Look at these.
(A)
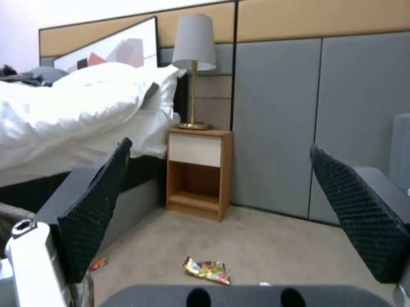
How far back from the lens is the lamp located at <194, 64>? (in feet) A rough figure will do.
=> 5 feet
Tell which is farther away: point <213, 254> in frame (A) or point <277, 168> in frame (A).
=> point <277, 168> in frame (A)
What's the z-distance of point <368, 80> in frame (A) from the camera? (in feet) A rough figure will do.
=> 4 feet
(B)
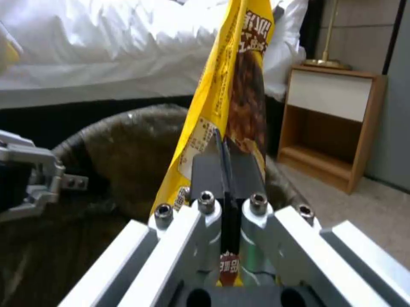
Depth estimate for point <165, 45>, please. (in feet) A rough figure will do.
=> 2 feet
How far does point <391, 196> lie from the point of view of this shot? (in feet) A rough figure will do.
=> 3 feet
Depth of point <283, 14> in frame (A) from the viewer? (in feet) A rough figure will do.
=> 4 feet
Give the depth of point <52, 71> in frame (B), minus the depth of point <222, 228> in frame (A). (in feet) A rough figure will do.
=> -3 feet
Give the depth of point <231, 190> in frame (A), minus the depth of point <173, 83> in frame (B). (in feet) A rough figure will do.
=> 3 feet
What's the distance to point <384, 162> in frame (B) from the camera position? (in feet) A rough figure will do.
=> 4 feet
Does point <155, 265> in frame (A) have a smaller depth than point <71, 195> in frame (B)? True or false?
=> false
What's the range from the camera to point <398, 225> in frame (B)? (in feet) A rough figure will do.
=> 3 feet
